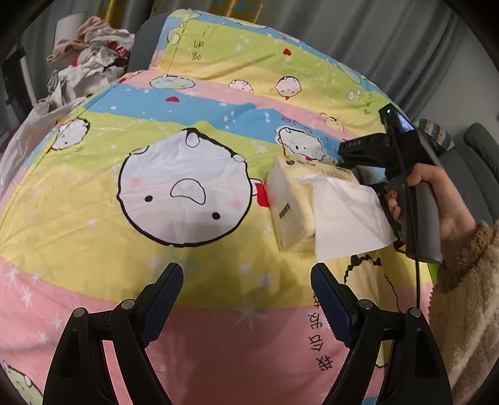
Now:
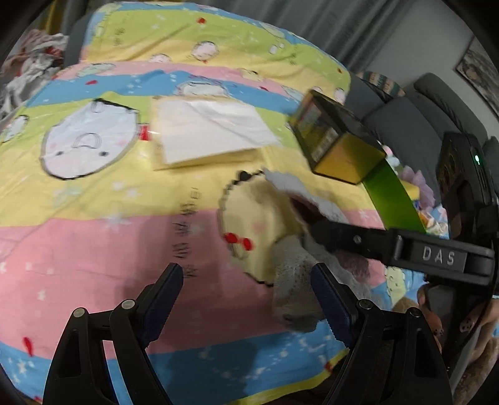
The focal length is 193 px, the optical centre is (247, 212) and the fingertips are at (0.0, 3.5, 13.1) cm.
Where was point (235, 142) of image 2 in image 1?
[372, 242]
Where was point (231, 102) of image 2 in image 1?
[360, 185]
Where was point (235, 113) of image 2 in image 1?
[363, 199]
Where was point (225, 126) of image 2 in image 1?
[362, 219]
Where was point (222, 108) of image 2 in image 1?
[353, 192]
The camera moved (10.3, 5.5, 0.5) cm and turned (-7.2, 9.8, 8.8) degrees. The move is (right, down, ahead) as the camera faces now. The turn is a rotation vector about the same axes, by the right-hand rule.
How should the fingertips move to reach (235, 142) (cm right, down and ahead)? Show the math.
Match in image 1: (372, 242)
Lens distortion: too large to triangulate
Estimated depth ~ 16.9 cm
Right of the camera ~ -1.1 cm
Down from the camera ~ -6.5 cm
From the fingertips = (right, down, depth) - fingertips = (-1.1, -6.5, 16.9) - (0.0, 3.5, 13.1) = (-1.1, -10.0, 3.8) cm
Between the fingers? no
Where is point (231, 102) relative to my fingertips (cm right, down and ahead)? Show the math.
Match in image 1: (360, 185)
Lens distortion: too large to triangulate
Estimated depth ~ 19.6 cm
Right of the camera ~ -1.9 cm
Down from the camera ~ -12.8 cm
From the fingertips = (right, down, depth) - fingertips = (-1.9, -12.8, 19.6) - (0.0, 3.5, 13.1) = (-1.9, -16.3, 6.5) cm
Between the fingers? no
